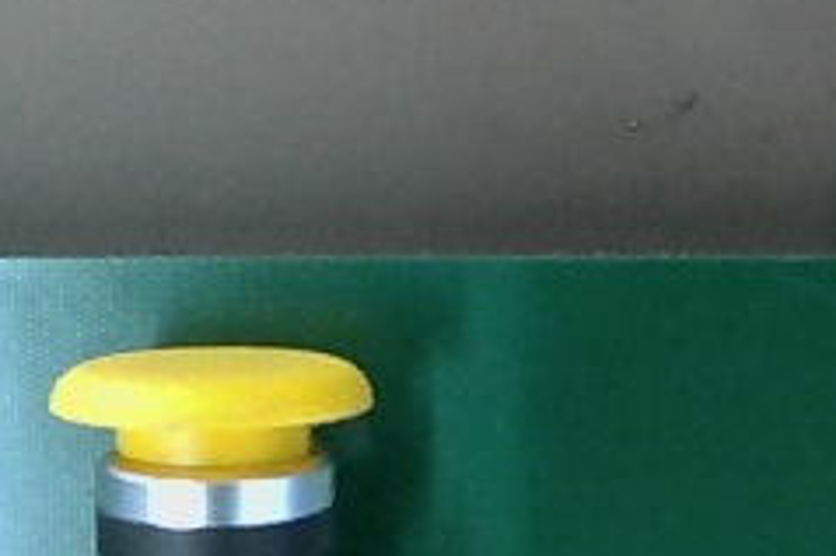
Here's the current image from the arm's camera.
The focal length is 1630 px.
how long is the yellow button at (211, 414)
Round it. 4 cm
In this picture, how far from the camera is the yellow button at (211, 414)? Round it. 21 cm
